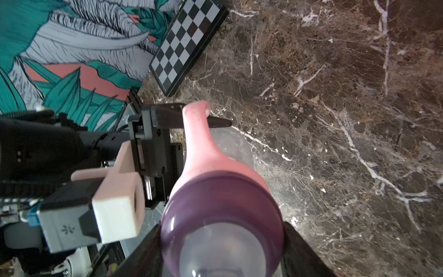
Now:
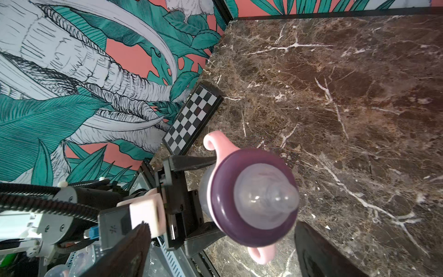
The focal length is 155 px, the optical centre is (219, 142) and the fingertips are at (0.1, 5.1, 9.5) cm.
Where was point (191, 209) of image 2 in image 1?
[172, 164]
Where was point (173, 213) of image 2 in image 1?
[151, 176]
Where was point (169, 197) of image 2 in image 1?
[148, 157]
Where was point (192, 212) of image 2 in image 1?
[173, 169]
